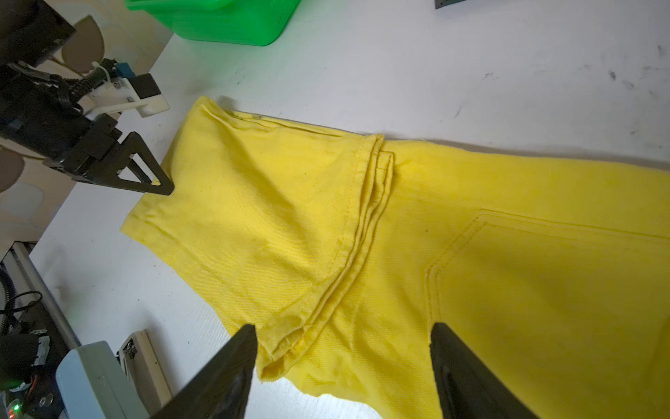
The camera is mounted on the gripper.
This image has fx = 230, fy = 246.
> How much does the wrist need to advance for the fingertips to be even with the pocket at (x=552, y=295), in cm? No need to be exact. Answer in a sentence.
The axial distance from the jaws to the pocket at (x=552, y=295) is 5 centimetres.
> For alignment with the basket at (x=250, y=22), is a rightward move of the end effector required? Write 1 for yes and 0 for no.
0
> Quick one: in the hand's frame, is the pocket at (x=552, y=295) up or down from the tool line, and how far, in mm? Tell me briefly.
It's 35 millimetres down in the gripper's frame.
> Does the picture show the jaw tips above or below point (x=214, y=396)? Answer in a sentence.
In the picture, the jaw tips are above point (x=214, y=396).
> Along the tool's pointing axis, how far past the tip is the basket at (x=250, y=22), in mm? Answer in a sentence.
The gripper's remaining advance to be level with the basket at (x=250, y=22) is 367 millimetres.
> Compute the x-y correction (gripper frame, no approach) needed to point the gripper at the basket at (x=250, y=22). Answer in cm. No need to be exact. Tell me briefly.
Move the gripper 13 centimetres left and 16 centimetres up.
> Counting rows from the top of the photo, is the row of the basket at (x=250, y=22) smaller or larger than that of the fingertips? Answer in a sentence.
The row number is smaller for the basket at (x=250, y=22).
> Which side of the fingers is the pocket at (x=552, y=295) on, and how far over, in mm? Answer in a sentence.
Compared with the fingertips, the pocket at (x=552, y=295) sits off to the side by 142 millimetres right.
